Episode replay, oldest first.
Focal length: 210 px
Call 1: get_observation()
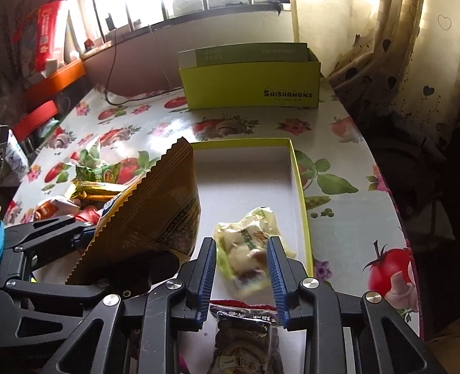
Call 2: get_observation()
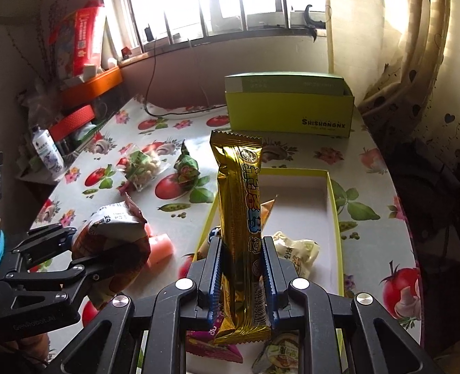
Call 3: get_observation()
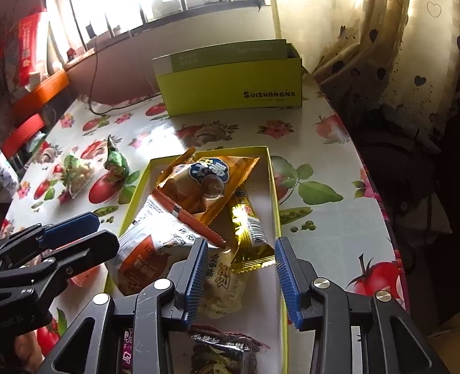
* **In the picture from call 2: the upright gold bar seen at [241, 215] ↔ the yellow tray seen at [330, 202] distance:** 7.3 inches
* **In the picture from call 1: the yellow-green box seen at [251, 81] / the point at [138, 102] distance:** 14.1 inches
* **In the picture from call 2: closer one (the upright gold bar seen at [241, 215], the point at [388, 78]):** the upright gold bar seen at [241, 215]
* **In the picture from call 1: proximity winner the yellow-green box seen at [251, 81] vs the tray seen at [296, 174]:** the tray
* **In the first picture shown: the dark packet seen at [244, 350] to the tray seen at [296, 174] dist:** 6.6 inches
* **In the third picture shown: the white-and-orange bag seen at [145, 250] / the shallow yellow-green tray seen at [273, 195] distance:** 4.9 inches
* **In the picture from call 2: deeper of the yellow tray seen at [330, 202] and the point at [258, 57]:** the point at [258, 57]
